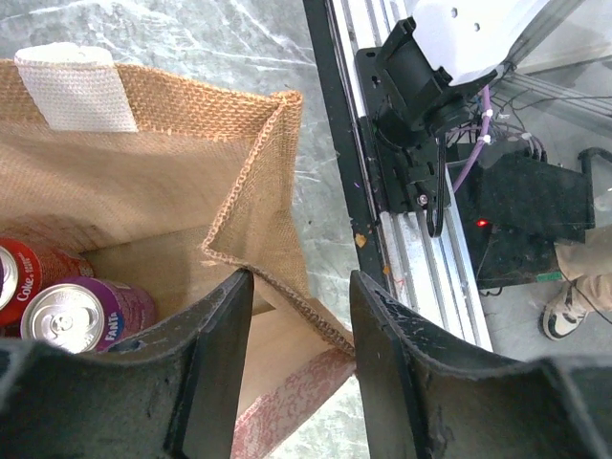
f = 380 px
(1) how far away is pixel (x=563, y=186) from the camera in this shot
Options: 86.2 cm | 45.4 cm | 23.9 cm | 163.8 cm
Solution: 86.2 cm
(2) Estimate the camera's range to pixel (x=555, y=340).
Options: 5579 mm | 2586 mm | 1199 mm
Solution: 1199 mm
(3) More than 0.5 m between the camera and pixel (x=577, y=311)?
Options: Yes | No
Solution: Yes
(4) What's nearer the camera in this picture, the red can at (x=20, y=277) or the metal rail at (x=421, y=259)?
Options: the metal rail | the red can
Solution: the red can
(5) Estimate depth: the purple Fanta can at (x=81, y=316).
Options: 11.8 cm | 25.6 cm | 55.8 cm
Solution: 25.6 cm
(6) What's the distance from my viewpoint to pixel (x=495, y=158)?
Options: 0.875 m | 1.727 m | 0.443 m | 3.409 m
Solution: 0.875 m
